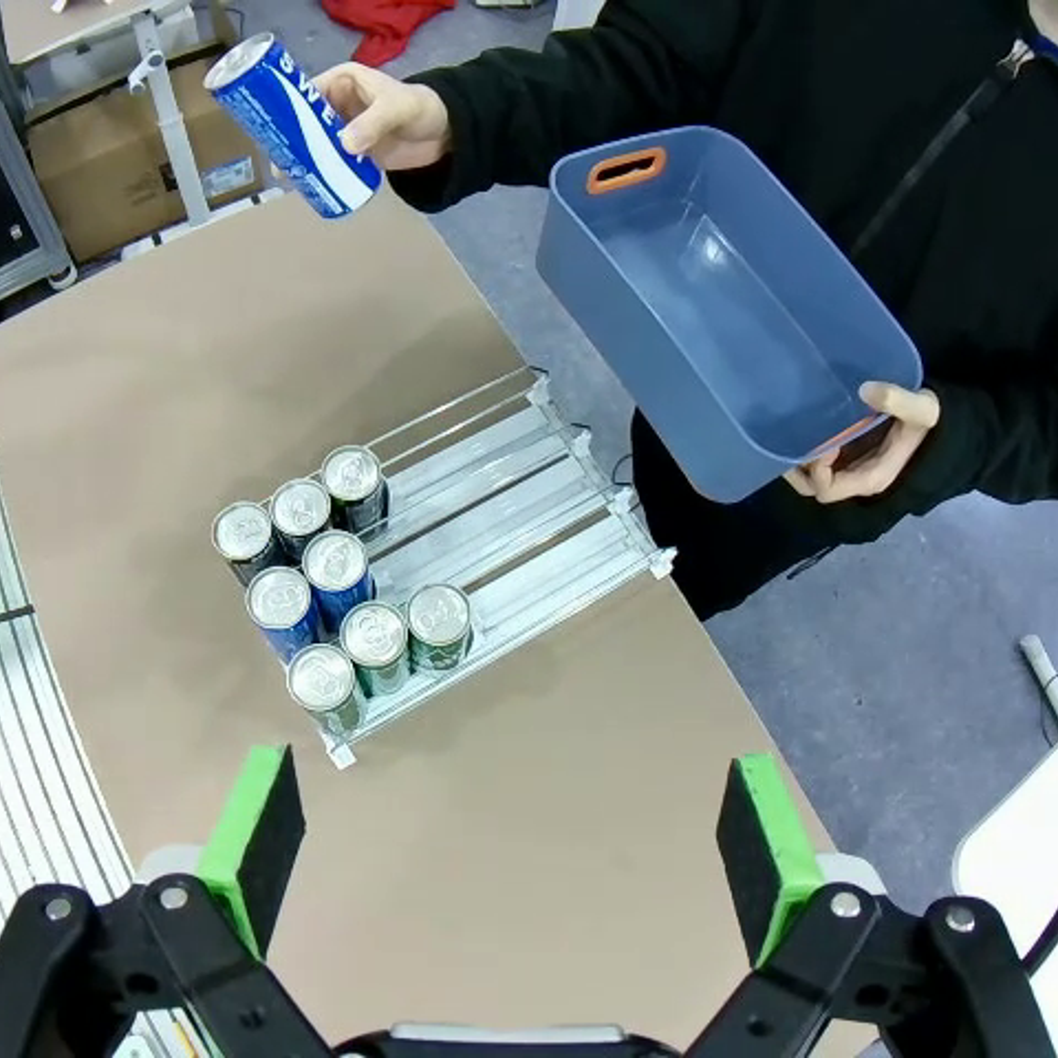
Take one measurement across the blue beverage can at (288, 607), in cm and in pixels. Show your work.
True span ≈ 4.7 cm
Opposite edges: (260, 627), (309, 593)
Span in the image = √((309 − 260)² + (627 − 593)²) = 60 px
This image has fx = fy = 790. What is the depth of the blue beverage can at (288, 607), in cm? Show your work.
Distance = focal length × true span ÷ span in the image = 790 × 4.7 ÷ 60 = 61.9 cm
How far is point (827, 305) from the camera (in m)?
0.585
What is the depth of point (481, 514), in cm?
79.1
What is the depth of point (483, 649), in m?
0.742
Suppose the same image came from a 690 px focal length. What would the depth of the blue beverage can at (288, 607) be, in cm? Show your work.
Distance = focal length × true span ÷ span in the image = 690 × 4.7 ÷ 60 = 54.0 cm
